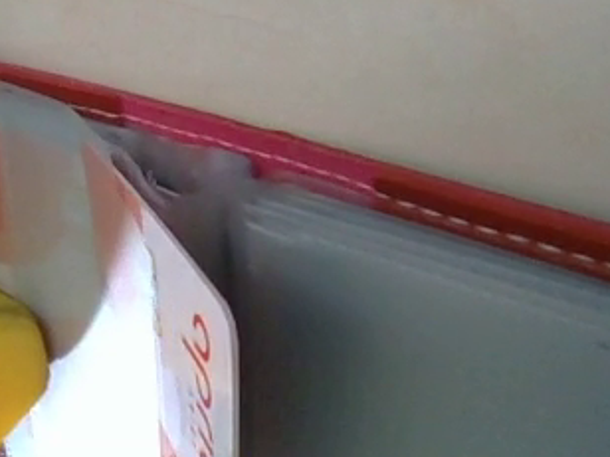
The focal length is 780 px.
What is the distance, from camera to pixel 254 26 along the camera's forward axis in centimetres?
8.9

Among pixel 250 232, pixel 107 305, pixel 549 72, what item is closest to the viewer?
pixel 549 72

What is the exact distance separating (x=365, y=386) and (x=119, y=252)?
1.67 inches

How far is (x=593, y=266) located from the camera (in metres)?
0.07

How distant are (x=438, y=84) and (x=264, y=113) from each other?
0.02m

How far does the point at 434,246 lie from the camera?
83 millimetres

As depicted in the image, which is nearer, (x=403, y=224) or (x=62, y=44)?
(x=403, y=224)

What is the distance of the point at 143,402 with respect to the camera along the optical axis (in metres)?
0.13

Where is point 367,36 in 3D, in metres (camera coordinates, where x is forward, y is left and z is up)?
(0.081, -0.006, 0.019)

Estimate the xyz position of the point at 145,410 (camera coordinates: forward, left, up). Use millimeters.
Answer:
(127, 27, -31)

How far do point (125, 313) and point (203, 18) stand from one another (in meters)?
0.05

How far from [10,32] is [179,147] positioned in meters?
0.04

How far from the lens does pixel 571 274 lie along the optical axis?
76 mm

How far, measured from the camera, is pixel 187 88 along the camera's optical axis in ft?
0.33

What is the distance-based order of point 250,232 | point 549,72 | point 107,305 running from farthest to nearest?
point 107,305 > point 250,232 > point 549,72

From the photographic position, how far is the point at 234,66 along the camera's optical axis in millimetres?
93

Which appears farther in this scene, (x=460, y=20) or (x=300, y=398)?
(x=300, y=398)

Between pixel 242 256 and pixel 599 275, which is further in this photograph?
pixel 242 256

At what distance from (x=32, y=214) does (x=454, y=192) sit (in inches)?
3.06

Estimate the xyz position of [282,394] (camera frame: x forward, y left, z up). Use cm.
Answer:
(10.6, 0.3, -2.3)

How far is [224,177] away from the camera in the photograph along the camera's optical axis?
9.8cm

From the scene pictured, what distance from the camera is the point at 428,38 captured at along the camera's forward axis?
77mm

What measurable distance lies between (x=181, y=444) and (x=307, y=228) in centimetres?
3.5
